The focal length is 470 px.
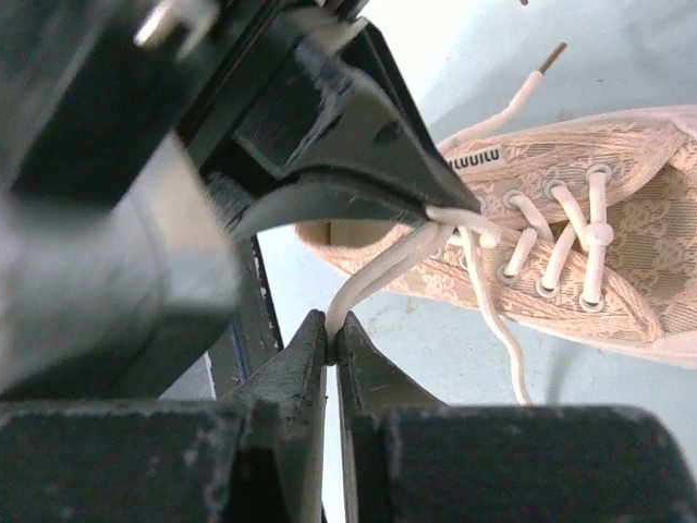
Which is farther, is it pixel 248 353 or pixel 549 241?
pixel 248 353

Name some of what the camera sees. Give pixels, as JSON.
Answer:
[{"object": "lace strand", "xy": [380, 268]}]

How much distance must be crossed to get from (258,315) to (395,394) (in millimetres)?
357

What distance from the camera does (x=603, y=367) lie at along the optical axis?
0.224 metres

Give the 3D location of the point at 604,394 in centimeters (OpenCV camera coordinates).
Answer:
(12.1, 6.3, 22.4)

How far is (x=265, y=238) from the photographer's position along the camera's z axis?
0.418m

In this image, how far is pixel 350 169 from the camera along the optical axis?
126 mm

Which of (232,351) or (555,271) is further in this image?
(232,351)

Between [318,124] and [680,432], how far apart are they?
21.0 cm

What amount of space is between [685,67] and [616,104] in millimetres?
27

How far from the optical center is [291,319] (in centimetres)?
39.3

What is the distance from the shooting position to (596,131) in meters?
0.180

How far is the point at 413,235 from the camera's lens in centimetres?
16.2

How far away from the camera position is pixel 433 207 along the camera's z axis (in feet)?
0.533

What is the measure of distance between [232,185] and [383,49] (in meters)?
0.091

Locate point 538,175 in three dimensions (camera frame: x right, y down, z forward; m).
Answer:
(0.076, -0.034, 0.190)

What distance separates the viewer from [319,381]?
0.091 metres

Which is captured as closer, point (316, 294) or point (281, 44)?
point (281, 44)
